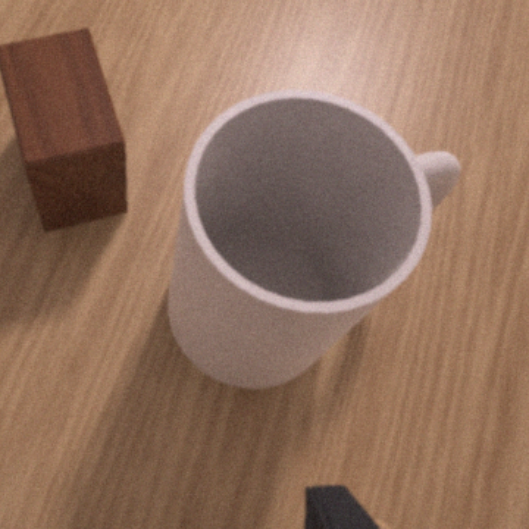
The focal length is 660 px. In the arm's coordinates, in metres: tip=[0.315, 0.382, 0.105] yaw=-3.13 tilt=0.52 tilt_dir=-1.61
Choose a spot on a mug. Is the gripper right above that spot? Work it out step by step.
Mug: at (294, 231)
Going straight down, the gripper lands at: (93, 524)
Gap right in the image ≈ 0.084 m
Gap up in the image ≈ 0.117 m
Image right, in the arm's axes = (cos(yaw), sin(yaw)) = (cos(-3.13), sin(-3.13)) = (-1.000, -0.012)
Image up, in the arm's axes = (-sin(yaw), cos(yaw)) = (0.012, -1.000)
Move = gap right × image right + gap up × image up = 0.084 × (-1.000, -0.012) + 0.117 × (0.012, -1.000) = (-0.083, -0.118) m
Target = tip + move = (0.315, 0.382) + (-0.083, -0.118) = (0.232, 0.264) m
Length of the move = √((-0.083)² + (-0.118)²) = 0.144 m
Lined up (within 0.02 m)? 0.144 ≥ 0.02, so no
